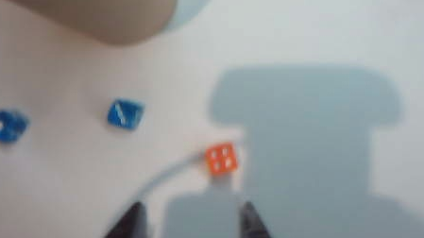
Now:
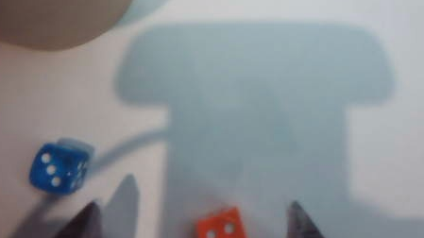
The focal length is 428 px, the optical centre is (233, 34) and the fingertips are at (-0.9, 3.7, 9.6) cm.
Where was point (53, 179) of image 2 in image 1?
[121, 120]
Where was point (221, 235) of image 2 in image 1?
[220, 155]
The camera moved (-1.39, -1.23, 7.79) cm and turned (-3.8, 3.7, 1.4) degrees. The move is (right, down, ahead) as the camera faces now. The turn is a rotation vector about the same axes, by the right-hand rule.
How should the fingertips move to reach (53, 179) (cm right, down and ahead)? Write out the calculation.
In image 1: (121, 120)
Lens distortion: small
With the camera's turn undone = (121, 120) rotated by (3.8, -3.7, -1.4) degrees = (94, 95)
Disparity in y = 95 - 179 = -84 px
Pixels from centre = 95 - 34 = 61 px
Depth = (focal length * move down - pixels from centre * move ahead) / disparity = (428 * (-1.23) - 61 * 7.79) / (-84) = (-526.44 - 475.19) / (-84) = -1001.63 / (-84) = 11.9 cm
Right of the camera = (x - centre x) * depth / focal length = (53 - 233) * 11.9 / 428 = -5.0 cm
Down from the camera = (y - centre y) * depth / focal length = (179 - 34) * 11.9 / 428 = 4.0 cm
From the fingertips = (right, down, depth) - fingertips = (-5.0, 4.0, 11.9) - (-0.9, 3.7, 9.6) = (-4.1, 0.3, 2.3) cm
Between the fingers? no
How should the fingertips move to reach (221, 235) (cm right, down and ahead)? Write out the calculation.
In image 1: (220, 155)
Lens distortion: small
With the camera's turn undone = (220, 155) rotated by (3.8, -3.7, -1.4) degrees = (195, 126)
Disparity in y = 126 - 235 = -109 px
Pixels from centre = 126 - 34 = 92 px
Depth = (focal length * move down - pixels from centre * move ahead) / disparity = (428 * (-1.23) - 92 * 7.79) / (-109) = (-526.44 - 716.68) / (-109) = -1243.12 / (-109) = 11.4 cm
Right of the camera = (x - centre x) * depth / focal length = (221 - 233) * 11.4 / 428 = -0.3 cm
Down from the camera = (y - centre y) * depth / focal length = (235 - 34) * 11.4 / 428 = 5.4 cm
From the fingertips = (right, down, depth) - fingertips = (-0.3, 5.4, 11.4) - (-0.9, 3.7, 9.6) = (0.6, 1.7, 1.8) cm
Between the fingers? no
